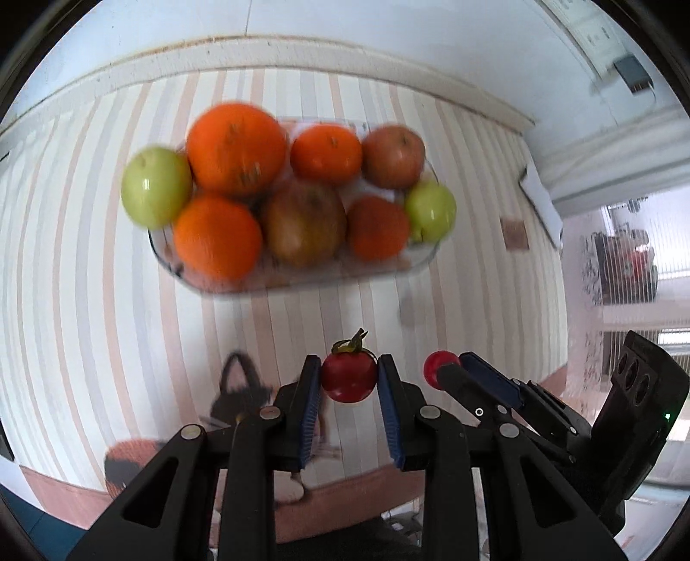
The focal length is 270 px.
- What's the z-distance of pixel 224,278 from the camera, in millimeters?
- 160mm
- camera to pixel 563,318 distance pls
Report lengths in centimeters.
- 39.0cm
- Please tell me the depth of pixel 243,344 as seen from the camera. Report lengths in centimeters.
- 20.2cm
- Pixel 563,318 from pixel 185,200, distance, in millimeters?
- 597mm
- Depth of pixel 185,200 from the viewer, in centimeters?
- 14.5cm
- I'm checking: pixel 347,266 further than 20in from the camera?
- nope
